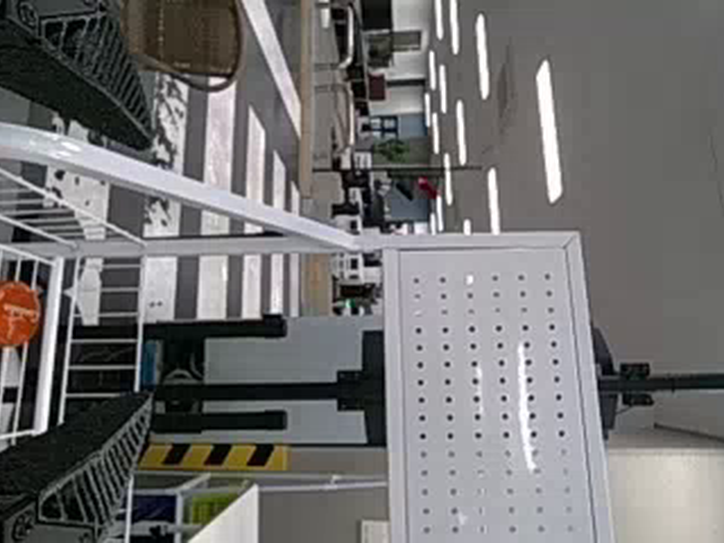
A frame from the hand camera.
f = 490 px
<question>Depth estimate for the spot at (x=410, y=498), please.
1: 5.0 ft
2: 3.3 ft
3: 2.2 ft
4: 1.4 ft</question>
<answer>4</answer>
<question>the spot at (x=168, y=121) further from lens than the spot at (x=279, y=290)
1: No
2: Yes</question>
<answer>1</answer>
<question>Taking depth into account, what's the distance between the spot at (x=279, y=290) and the spot at (x=589, y=157)?
1: 11.0 ft
2: 5.1 ft
3: 1.1 ft
4: 2.4 ft</question>
<answer>1</answer>
<question>Depth of the spot at (x=401, y=290) from the viewer?
1: 4.5 ft
2: 1.6 ft
3: 2.6 ft</question>
<answer>2</answer>
<question>Range to the spot at (x=268, y=186)?
1: 16.7 ft
2: 8.4 ft</question>
<answer>1</answer>
